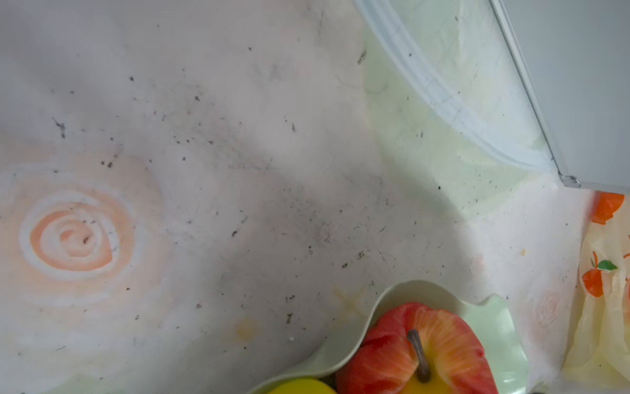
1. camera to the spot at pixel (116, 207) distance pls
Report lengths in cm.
15.1
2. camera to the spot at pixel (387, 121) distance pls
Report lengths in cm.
20.4
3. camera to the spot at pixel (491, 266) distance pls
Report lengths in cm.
27.1
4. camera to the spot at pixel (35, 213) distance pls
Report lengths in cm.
14.0
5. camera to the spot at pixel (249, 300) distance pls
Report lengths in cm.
18.2
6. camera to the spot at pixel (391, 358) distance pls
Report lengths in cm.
13.9
